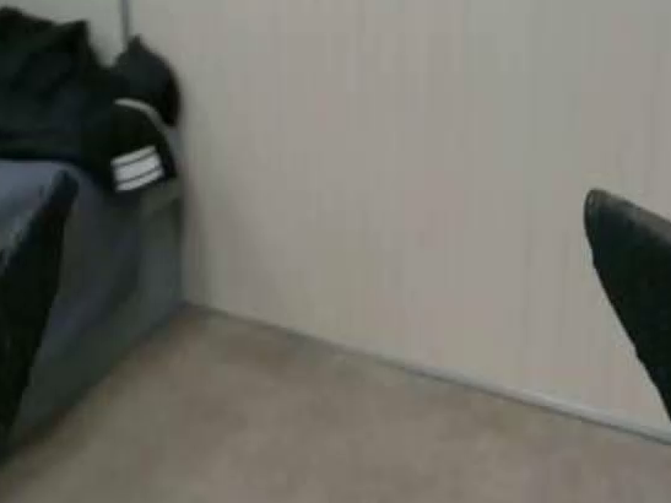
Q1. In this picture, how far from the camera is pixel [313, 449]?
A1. roughly 836 millimetres

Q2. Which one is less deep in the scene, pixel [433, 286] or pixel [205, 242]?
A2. pixel [433, 286]

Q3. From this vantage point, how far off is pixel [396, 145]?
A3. roughly 946 millimetres

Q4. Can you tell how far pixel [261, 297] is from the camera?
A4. roughly 1128 millimetres

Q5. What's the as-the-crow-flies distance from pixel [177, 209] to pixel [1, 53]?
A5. roughly 396 millimetres

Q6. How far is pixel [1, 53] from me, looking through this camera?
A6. roughly 1081 millimetres

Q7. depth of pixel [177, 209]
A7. roughly 1157 millimetres

